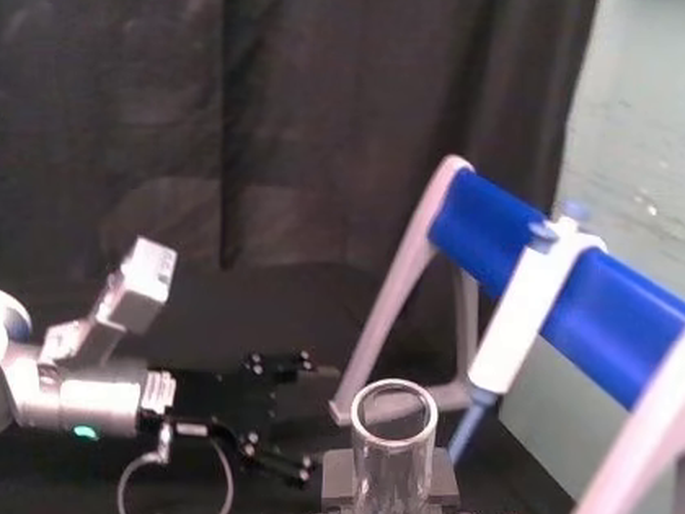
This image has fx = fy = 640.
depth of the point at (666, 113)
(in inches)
31.3 inches
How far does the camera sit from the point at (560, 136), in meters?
0.930 meters
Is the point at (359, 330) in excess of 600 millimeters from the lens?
Yes
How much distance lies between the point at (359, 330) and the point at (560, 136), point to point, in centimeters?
41.5 centimeters
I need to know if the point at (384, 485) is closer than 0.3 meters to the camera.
Yes
